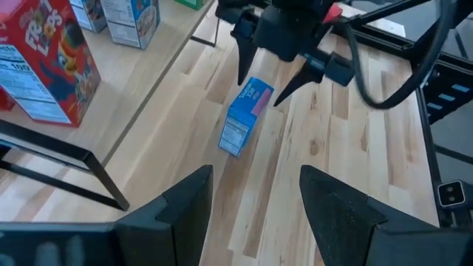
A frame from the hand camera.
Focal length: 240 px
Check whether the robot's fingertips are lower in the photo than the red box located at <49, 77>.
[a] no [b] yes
b
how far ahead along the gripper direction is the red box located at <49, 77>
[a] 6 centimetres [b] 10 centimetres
b
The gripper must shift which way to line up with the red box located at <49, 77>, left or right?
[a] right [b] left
b
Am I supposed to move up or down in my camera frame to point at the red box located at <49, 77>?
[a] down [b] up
b
